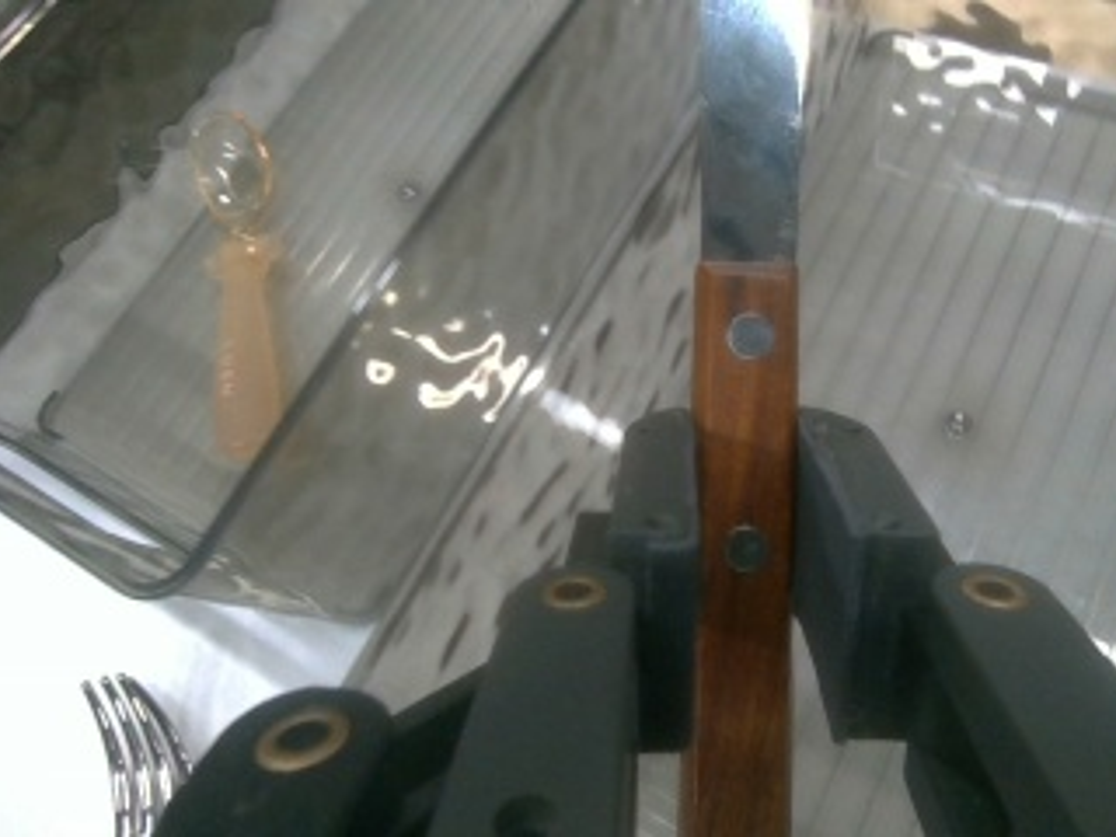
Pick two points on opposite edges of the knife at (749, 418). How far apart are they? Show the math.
Real span: about 1.1 cm
Edge pixels: (697, 417), (795, 419)
Span in pixels = sqrt((795 - 697)^2 + (419 - 417)^2) = 98 px
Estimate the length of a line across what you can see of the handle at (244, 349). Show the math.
Real span: about 1.9 cm
Edge pixels: (219, 350), (275, 349)
Span in pixels = sqrt((275 - 219)^2 + (350 - 349)^2) = 56 px
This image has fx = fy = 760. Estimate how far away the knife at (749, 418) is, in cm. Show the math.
Distance from the camera = focal length * real span / span in pixels = 760 * 1.1 / 98 = 8.5 cm
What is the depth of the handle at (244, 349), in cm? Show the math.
Distance from the camera = focal length * real span / span in pixels = 760 * 1.9 / 56 = 25.8 cm
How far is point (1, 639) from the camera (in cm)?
22.7
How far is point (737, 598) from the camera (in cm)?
8.4
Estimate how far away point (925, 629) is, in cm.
6.9
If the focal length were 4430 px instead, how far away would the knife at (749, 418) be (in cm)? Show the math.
Distance from the camera = focal length * real span / span in pixels = 4430 * 1.1 / 98 = 49.7 cm
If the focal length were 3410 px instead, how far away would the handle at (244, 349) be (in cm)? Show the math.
Distance from the camera = focal length * real span / span in pixels = 3410 * 1.9 / 56 = 115.7 cm
